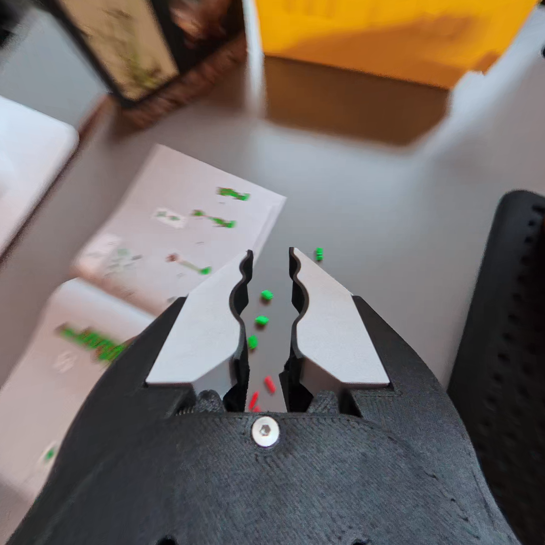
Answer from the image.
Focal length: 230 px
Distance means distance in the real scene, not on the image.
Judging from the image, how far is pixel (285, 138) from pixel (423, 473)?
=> 12.9 inches
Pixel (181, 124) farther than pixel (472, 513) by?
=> 10.0 inches
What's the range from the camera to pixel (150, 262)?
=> 10.2 inches
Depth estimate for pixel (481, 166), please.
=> 11.3 inches
